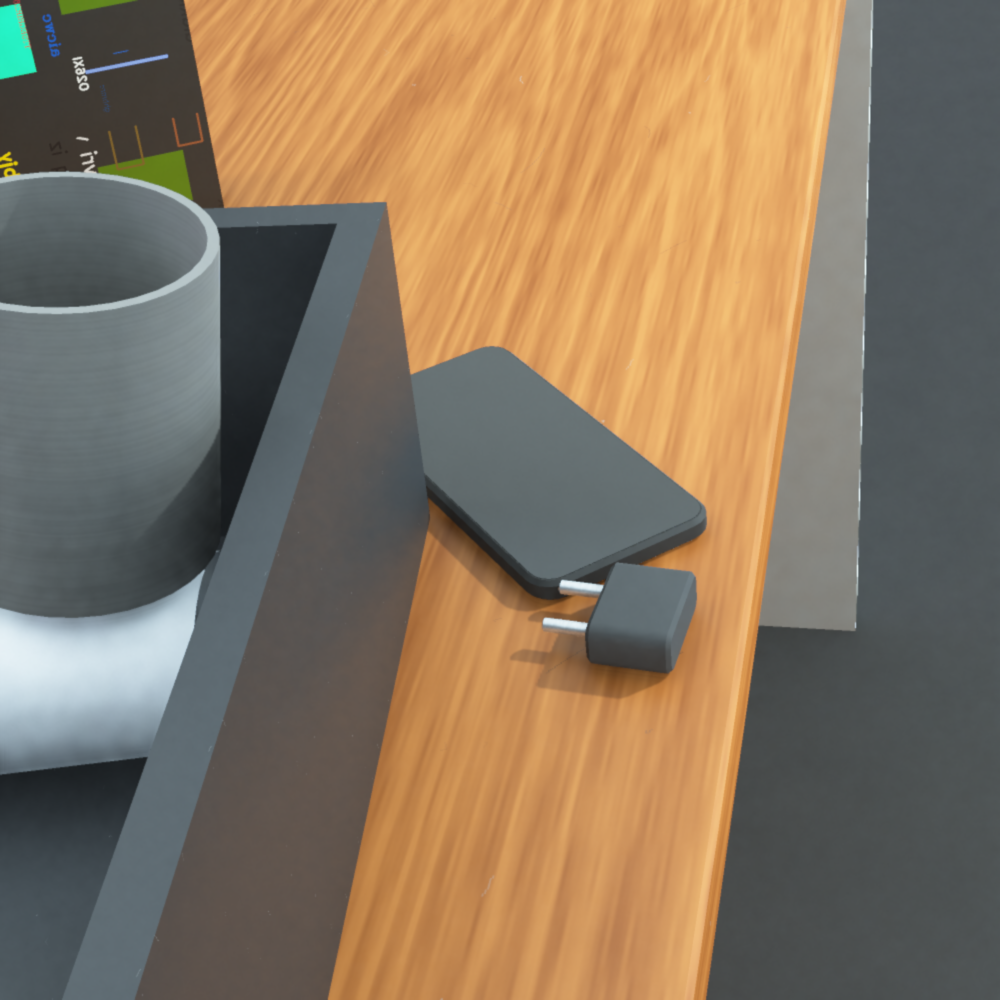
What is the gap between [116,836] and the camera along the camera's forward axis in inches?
20.77

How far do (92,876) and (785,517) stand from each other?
0.989m

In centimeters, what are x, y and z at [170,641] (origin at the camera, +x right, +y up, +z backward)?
(-8.8, -3.8, -50.2)

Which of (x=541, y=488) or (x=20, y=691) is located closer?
(x=20, y=691)

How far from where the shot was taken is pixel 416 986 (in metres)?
0.478

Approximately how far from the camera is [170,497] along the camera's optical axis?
48.6 centimetres

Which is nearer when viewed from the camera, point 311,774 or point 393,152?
point 311,774

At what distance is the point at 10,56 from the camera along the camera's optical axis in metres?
0.770

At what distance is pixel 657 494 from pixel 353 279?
0.479 feet

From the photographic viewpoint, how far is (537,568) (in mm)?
601

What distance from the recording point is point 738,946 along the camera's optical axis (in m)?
1.246

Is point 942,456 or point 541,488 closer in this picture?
point 541,488

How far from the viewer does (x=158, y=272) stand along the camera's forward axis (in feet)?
1.680

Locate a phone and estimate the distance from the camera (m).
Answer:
[541, 475], 0.643 m

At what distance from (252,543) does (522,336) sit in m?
0.316

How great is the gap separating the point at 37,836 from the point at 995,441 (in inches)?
51.26

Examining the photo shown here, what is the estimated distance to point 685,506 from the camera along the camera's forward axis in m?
0.621

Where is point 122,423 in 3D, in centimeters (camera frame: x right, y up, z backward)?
(-9.3, 1.9, -46.3)
